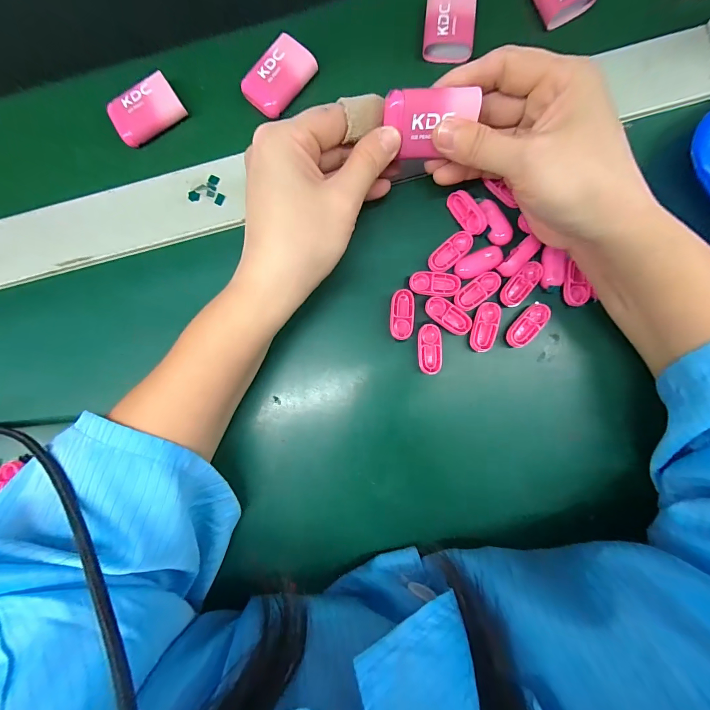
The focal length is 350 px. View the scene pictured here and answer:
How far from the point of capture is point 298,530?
0.254 meters

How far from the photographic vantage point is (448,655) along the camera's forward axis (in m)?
0.165

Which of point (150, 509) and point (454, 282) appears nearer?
point (150, 509)

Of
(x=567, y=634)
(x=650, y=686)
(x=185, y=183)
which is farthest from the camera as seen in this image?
(x=185, y=183)

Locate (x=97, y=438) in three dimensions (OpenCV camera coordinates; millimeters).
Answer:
(-138, 45, 185)

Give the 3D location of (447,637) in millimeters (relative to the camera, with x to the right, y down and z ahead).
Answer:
(46, 141, 172)

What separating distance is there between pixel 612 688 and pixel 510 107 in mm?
276

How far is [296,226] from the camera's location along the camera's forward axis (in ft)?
0.563

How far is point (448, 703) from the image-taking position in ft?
0.491

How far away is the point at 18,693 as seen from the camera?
0.439ft

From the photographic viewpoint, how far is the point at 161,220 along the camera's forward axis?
0.841 ft

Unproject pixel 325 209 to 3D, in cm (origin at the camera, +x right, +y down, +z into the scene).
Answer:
(-1.5, -7.3, 17.3)

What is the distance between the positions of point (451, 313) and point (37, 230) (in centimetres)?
31.7

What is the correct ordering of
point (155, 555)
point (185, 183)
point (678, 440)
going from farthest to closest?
point (185, 183) > point (678, 440) > point (155, 555)

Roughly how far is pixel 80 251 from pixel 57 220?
0.087ft

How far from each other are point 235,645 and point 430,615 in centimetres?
10.4

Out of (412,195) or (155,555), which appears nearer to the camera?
(155,555)

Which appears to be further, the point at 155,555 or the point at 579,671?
the point at 155,555

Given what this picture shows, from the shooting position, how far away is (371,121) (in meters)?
0.186

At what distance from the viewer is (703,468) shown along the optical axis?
0.196m

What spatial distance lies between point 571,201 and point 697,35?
21.0cm

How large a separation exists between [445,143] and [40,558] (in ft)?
0.945

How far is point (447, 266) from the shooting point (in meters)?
0.239
